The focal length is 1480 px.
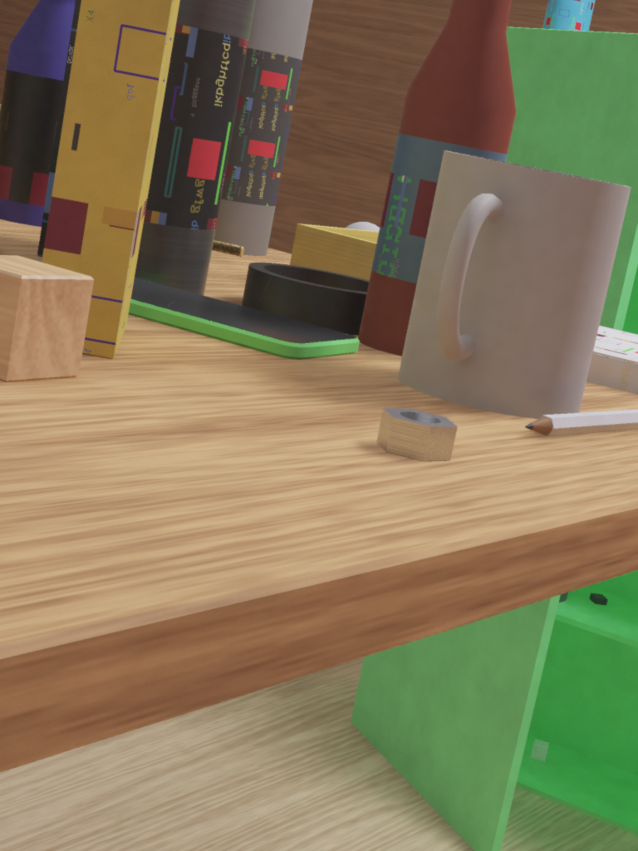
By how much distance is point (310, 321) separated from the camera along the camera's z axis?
83.7 centimetres

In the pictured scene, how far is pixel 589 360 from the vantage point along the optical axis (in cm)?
70.6

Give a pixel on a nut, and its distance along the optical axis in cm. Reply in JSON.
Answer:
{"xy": [416, 435], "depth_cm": 55.1}

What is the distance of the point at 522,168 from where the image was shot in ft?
2.172

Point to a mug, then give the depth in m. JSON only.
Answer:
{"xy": [512, 287], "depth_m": 0.671}

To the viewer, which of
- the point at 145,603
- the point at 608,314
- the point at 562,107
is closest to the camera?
the point at 145,603

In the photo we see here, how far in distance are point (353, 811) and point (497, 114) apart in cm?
148.3

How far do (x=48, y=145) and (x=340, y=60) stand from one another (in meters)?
3.169

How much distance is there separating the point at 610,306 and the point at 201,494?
1.473 metres

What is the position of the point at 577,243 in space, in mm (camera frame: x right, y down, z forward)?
(117, -82, 671)

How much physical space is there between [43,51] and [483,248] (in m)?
0.500

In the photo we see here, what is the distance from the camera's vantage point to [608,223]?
0.680 m

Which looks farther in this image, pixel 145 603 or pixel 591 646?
pixel 591 646

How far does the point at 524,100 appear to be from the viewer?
2072mm

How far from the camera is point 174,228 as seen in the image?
2.772 feet

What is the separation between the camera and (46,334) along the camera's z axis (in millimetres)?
558

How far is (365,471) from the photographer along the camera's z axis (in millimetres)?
518

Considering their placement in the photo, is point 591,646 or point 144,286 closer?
point 144,286

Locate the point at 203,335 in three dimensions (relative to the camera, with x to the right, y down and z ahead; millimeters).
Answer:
(-58, -45, 739)
